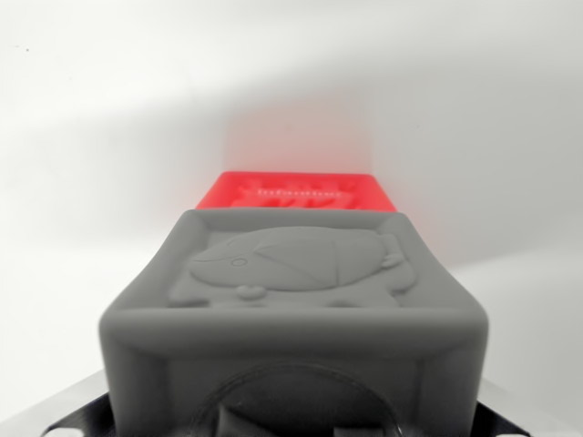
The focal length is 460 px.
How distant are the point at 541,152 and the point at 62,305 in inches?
7.34

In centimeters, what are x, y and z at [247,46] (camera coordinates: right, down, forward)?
(-1.7, -5.7, 15.3)

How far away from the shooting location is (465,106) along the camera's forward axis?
15.7 centimetres

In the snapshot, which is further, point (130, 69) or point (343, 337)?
point (130, 69)

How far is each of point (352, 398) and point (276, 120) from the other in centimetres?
10.8

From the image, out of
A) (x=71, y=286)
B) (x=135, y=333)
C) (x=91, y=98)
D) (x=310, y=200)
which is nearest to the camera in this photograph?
(x=135, y=333)

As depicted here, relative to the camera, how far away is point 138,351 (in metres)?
0.069

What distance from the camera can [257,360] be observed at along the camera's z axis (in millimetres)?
69

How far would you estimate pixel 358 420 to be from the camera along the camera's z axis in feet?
0.245

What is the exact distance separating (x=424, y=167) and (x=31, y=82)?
138 millimetres

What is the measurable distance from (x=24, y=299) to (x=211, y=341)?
14.7 centimetres

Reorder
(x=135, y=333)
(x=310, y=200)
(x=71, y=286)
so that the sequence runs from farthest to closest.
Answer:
1. (x=71, y=286)
2. (x=310, y=200)
3. (x=135, y=333)

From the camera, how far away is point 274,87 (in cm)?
15.6

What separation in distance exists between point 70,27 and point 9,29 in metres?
0.021

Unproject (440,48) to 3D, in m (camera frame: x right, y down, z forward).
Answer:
(0.047, -0.056, 0.152)

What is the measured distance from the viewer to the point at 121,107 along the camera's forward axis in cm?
15.9

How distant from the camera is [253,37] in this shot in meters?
0.152

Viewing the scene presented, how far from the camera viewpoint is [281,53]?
0.153 metres

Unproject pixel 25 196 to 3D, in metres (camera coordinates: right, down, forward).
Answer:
(-0.099, -0.009, 0.169)

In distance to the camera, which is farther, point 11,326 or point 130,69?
point 11,326

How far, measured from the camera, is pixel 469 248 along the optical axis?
0.564 ft

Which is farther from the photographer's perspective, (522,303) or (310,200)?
(522,303)
